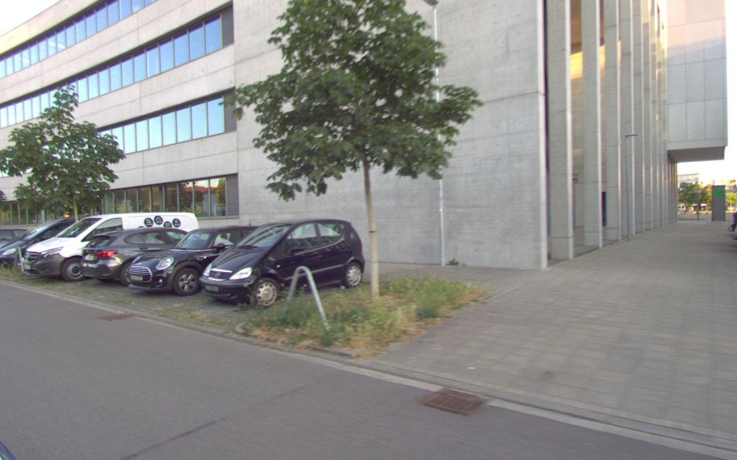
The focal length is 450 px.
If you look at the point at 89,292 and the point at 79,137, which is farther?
the point at 79,137

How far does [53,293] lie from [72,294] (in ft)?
2.41

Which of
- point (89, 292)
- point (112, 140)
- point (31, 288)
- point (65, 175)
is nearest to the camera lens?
point (89, 292)

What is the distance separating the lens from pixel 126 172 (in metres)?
22.9

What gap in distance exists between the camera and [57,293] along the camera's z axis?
1043 centimetres

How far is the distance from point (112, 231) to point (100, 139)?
524 cm

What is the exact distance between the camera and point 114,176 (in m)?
15.5

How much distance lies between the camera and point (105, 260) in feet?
34.8

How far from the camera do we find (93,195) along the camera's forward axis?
1460 cm

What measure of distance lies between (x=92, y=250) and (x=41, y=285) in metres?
2.57

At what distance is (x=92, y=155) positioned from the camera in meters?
14.5

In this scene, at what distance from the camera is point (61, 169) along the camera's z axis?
1418 centimetres

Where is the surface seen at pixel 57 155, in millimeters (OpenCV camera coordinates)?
(-10799, -2409, 13961)

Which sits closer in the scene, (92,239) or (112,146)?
(92,239)

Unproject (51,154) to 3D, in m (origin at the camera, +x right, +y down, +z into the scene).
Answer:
(-11.24, -2.47, 14.26)

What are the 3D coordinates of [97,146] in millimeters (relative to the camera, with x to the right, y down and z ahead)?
(-10024, -2816, 14861)

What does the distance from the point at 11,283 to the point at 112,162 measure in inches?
190

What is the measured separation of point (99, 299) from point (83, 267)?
7.13 feet

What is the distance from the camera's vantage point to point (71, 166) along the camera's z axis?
14.2 metres

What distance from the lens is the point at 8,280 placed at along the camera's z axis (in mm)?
12652

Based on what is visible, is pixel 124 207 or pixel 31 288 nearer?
pixel 31 288

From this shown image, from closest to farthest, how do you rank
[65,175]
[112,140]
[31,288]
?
[31,288]
[65,175]
[112,140]

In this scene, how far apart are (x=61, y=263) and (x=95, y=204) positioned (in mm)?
4291
